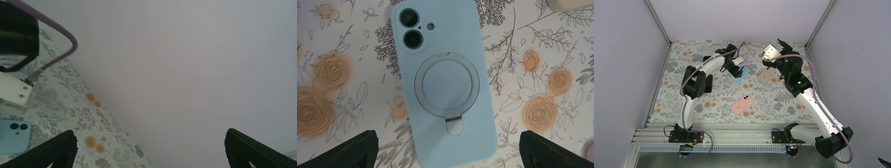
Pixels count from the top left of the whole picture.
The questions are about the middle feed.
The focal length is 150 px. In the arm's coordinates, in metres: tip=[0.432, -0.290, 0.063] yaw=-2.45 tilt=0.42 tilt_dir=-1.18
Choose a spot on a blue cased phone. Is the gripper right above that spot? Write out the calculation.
Blue cased phone: pixel (444, 87)
Spot straight below the gripper: (443, 121)
Gap right in the image ≈ 0.000 m
Gap up in the image ≈ 0.030 m
Image right, in the arm's axes = (cos(yaw), sin(yaw)) = (cos(-2.45), sin(-2.45)) = (-0.770, -0.638)
Image up, in the arm's axes = (-sin(yaw), cos(yaw)) = (0.638, -0.770)
Move = gap right · image right + gap up · image up = 0.000 · (-0.770, -0.638) + 0.030 · (0.638, -0.770) = (0.019, -0.023) m
New position = tip + move = (0.432, -0.290) + (0.019, -0.023) = (0.451, -0.313) m
Distance to move = √(0.019² + (-0.023)²) = 0.030 m
Lined up (within 0.02 m)? 0.030 ≥ 0.02, so no
